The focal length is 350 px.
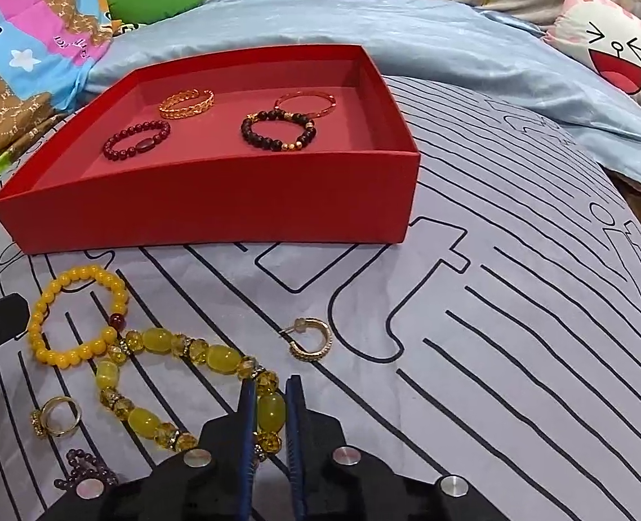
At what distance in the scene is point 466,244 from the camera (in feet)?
0.58

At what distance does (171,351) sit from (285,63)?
302 mm

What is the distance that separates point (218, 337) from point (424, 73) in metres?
0.44

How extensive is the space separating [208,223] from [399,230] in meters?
0.09

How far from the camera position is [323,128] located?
0.26m

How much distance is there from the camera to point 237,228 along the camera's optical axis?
0.17 meters

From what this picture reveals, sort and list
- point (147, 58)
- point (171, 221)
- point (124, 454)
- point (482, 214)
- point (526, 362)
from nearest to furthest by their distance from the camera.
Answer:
1. point (124, 454)
2. point (526, 362)
3. point (171, 221)
4. point (482, 214)
5. point (147, 58)

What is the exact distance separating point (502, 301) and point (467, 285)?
20 mm

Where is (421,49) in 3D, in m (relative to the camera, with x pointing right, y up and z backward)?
(0.146, 0.291, -0.402)

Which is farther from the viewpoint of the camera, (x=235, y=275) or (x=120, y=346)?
(x=235, y=275)

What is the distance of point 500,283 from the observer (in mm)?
158

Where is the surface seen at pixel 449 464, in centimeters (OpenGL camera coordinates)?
(4.9, -7.0, -10.3)

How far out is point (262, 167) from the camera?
140 mm

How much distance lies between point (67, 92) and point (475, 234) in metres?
0.59

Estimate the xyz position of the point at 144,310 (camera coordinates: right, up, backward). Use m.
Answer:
(-0.082, -0.022, -0.148)

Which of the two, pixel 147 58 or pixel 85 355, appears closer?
pixel 85 355

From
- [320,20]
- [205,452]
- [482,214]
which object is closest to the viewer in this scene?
[205,452]

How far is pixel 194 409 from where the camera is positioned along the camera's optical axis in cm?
11.8

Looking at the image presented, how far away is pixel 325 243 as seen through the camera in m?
0.17

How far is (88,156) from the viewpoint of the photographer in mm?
243

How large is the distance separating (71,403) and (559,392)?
215 mm

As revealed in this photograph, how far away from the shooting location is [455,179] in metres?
0.22

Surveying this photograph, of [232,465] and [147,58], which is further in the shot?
[147,58]
